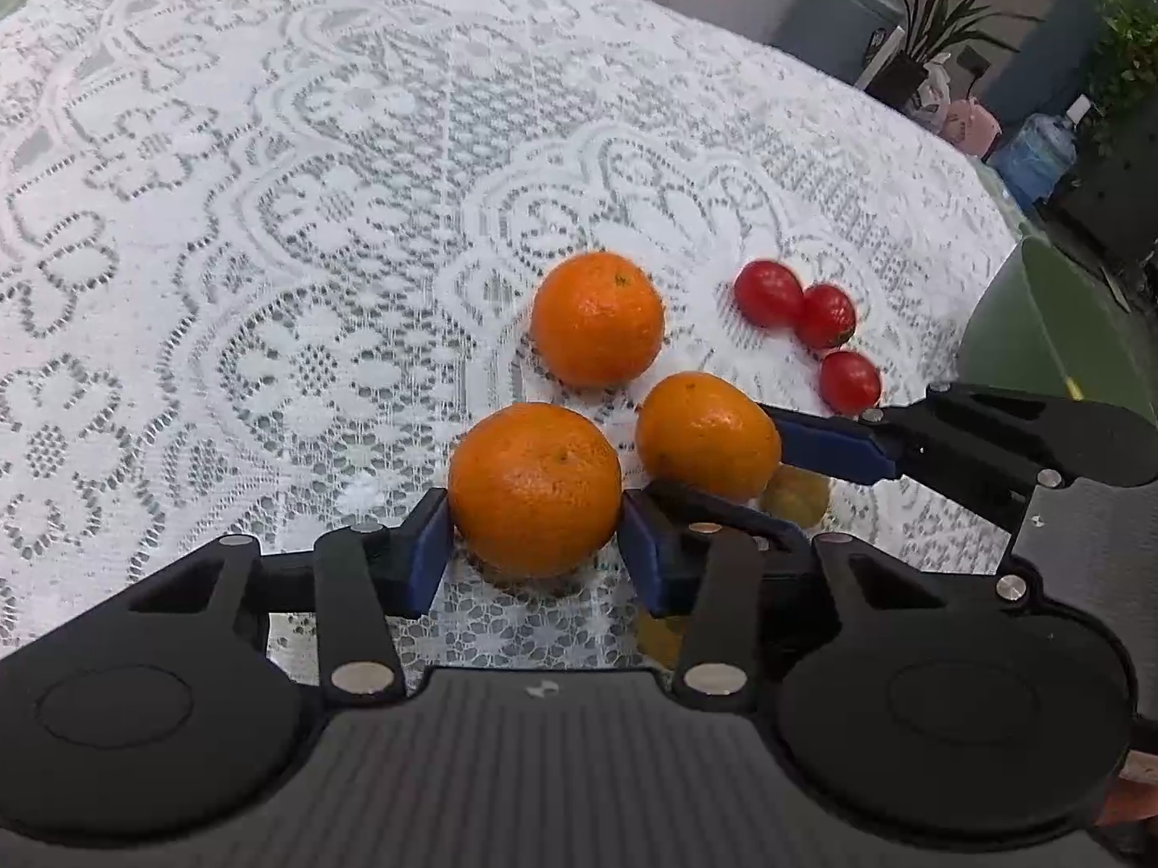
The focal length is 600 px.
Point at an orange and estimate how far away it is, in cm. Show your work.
Pixel: (535, 478)
Edge pixels: (463, 536), (607, 440)
Size in the image = sqrt((607 - 463)**2 + (536 - 440)**2) = 173 px
Real size ~ 4.3 cm
Depth = focal length * real size / size in the image = 600 * 4.3 / 173 = 14.9 cm
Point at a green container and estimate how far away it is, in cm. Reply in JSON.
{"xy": [1041, 333], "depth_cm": 21.1}
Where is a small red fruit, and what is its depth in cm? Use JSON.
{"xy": [768, 290], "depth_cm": 24.6}
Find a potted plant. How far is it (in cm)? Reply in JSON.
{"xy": [938, 24], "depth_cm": 137.6}
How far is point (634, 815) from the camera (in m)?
0.041
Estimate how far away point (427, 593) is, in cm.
11.4
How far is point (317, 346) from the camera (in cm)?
18.9
